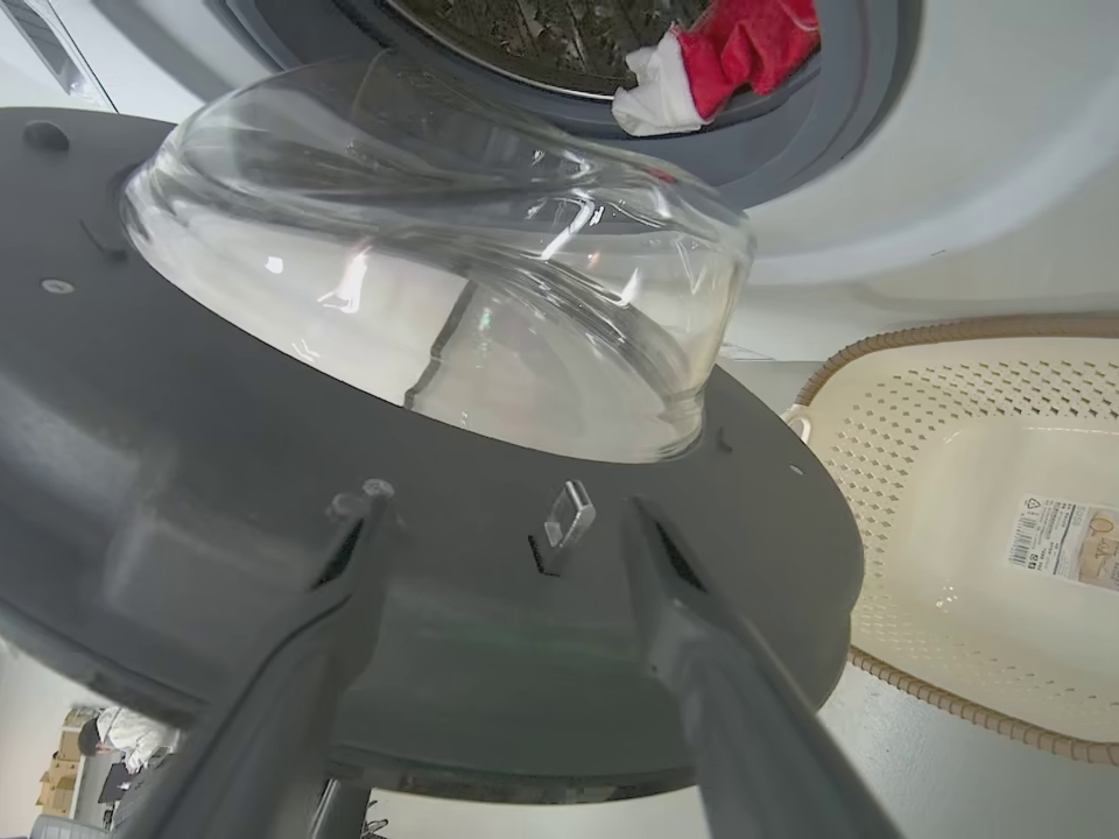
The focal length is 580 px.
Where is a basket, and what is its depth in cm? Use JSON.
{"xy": [1021, 438], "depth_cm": 42.1}
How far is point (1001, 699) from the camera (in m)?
0.34
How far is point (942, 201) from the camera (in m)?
0.27
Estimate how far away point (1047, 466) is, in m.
0.42
